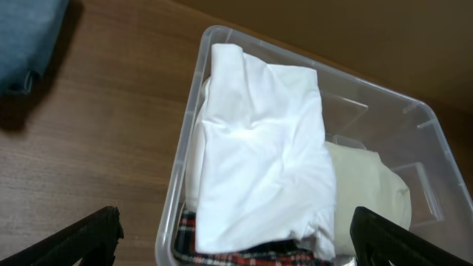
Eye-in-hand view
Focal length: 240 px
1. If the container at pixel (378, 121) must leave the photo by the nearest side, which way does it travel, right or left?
Right
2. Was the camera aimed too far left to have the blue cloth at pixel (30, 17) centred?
No
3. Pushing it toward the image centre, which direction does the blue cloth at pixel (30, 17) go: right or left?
Right
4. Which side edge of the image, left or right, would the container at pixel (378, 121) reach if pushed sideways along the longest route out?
Left
